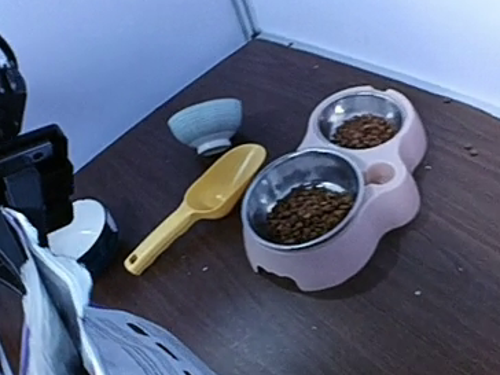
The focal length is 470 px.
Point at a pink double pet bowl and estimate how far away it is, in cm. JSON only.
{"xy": [377, 173], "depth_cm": 52.7}
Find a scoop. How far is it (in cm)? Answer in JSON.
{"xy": [212, 198], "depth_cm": 58.9}
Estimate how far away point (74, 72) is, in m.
0.760
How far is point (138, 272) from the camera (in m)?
0.573
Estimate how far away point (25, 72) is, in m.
0.700
